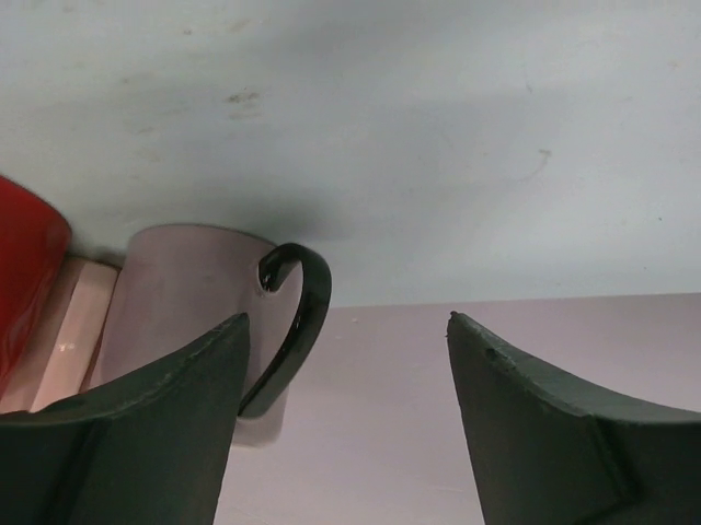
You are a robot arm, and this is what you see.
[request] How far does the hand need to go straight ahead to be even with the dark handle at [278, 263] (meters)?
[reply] 0.040 meters
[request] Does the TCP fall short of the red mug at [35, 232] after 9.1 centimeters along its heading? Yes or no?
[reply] no
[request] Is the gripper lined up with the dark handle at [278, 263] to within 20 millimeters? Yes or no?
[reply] no
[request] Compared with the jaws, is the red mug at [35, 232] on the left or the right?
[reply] left
